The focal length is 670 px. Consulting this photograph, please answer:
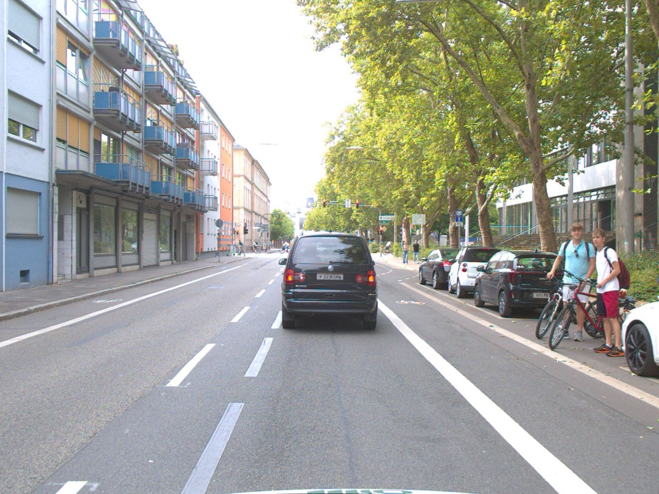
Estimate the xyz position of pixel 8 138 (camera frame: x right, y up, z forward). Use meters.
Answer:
(-9.47, 3.06, 19.55)

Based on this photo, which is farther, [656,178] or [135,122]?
[135,122]

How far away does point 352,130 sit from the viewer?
198ft

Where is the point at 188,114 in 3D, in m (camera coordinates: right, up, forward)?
(-9.24, 8.24, 43.35)

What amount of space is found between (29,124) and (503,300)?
15590mm

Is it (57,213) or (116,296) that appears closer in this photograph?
(116,296)

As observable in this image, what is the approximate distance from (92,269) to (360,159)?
131 ft

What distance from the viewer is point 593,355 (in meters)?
9.99

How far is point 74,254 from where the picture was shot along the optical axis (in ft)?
81.9

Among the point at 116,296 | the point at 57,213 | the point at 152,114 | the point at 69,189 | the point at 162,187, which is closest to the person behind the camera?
the point at 116,296

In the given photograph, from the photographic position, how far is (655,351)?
27.0ft

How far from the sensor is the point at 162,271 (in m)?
34.6

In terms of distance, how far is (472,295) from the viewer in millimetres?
21461

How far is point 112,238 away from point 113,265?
1.37 m

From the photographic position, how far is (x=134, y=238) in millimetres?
35023

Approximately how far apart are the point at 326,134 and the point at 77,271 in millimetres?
35898

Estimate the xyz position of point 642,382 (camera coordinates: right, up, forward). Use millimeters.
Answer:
(3735, -1540, 7979)

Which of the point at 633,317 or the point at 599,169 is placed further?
the point at 599,169

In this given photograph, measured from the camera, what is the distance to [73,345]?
10602 mm

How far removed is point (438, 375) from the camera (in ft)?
26.3

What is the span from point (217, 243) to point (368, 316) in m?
51.0

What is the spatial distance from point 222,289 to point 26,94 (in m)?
8.53

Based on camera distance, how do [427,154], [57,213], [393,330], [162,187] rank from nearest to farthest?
[393,330]
[57,213]
[162,187]
[427,154]
